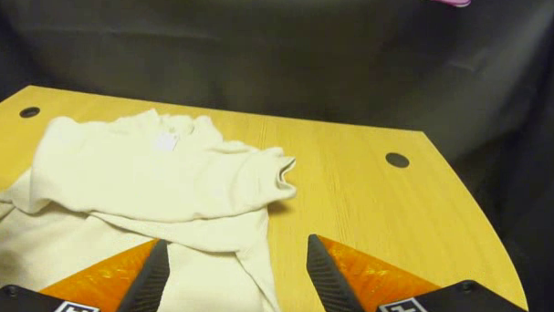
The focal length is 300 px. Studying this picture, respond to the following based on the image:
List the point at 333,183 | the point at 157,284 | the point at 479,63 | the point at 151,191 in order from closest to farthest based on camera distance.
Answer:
the point at 157,284 < the point at 151,191 < the point at 333,183 < the point at 479,63

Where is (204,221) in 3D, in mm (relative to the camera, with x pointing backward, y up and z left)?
(-361, -98, 90)

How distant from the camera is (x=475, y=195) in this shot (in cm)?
84.6

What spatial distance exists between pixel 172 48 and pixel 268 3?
0.250m

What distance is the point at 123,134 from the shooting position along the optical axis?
507 mm

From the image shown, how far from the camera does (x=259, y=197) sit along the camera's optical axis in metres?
0.388

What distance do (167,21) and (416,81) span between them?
0.617 m

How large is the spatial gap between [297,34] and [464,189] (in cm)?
52.2

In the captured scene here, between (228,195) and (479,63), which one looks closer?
(228,195)

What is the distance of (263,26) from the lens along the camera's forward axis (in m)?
0.564

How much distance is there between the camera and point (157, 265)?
0.122 m

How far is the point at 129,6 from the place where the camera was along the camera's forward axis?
1.691ft

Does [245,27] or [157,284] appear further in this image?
[245,27]

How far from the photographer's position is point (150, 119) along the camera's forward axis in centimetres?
56.5

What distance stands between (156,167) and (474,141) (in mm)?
862

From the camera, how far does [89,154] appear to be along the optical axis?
41.0cm

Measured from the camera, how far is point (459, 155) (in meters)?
0.789

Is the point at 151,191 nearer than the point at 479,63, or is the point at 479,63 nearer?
the point at 151,191

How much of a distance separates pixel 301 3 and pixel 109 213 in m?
0.559

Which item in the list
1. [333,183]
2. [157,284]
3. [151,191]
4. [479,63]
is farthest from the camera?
[479,63]

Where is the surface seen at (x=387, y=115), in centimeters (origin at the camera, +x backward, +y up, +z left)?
(-71.1, 10.9, -28.7)

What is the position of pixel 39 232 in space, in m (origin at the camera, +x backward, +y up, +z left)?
(-0.269, -0.128, 0.290)

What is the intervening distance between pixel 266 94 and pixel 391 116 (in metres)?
0.328
